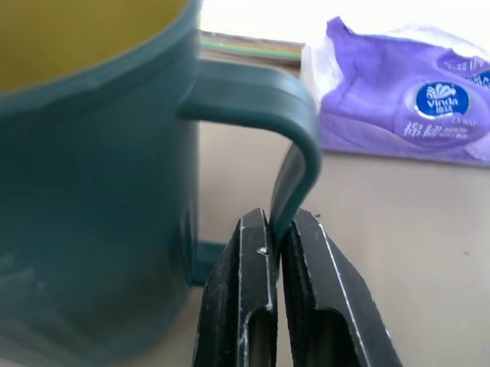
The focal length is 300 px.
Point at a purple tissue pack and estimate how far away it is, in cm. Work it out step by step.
Pixel: (410, 99)
Edge pixels: (402, 156), (413, 41)
Apparent size = sqrt((413 - 402)^2 + (156 - 41)^2) = 116 px
Real size: about 6.3 cm
Distance = focal length * real size / apparent size = 300 * 6.3 / 116 = 16.3 cm
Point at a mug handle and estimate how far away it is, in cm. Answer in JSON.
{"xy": [247, 95], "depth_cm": 6.2}
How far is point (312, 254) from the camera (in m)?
0.068
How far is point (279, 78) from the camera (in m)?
0.068
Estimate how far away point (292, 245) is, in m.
0.073
